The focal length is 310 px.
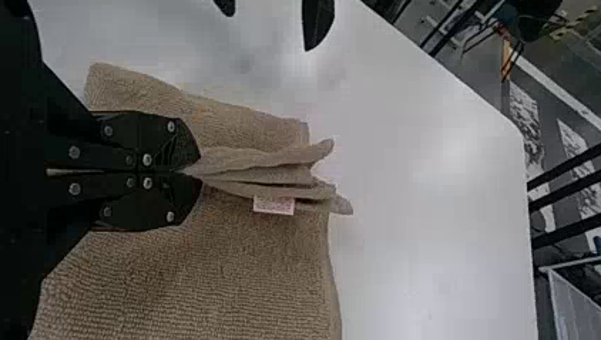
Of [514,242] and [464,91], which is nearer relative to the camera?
[514,242]

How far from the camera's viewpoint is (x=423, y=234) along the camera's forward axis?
1.068 feet

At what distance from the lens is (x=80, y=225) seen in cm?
11.8

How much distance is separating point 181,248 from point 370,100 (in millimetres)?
321

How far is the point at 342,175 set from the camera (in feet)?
1.053

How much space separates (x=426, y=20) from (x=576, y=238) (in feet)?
8.518

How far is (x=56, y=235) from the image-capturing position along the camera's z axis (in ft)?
0.361

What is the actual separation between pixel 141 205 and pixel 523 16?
156.19 inches

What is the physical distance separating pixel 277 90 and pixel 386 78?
0.215 m

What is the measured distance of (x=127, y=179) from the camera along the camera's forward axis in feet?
0.445

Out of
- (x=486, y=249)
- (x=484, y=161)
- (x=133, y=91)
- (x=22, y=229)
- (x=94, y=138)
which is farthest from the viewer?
(x=484, y=161)

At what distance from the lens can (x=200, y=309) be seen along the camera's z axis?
188 millimetres

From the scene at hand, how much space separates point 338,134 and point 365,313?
191 millimetres

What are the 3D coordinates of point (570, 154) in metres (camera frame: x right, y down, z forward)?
(2.823, -0.164, 3.163)

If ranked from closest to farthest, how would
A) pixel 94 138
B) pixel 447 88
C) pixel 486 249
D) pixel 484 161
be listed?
pixel 94 138 → pixel 486 249 → pixel 484 161 → pixel 447 88

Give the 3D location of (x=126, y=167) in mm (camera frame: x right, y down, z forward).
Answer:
(-76, -1, 135)

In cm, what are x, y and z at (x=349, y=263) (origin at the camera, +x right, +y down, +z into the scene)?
(4.2, 8.1, 26.5)

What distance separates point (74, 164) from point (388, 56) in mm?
519

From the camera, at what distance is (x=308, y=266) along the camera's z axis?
233mm

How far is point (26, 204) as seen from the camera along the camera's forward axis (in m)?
0.095

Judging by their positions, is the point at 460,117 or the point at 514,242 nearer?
the point at 514,242

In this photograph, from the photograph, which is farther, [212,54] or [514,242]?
[514,242]

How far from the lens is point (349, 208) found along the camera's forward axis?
263 mm
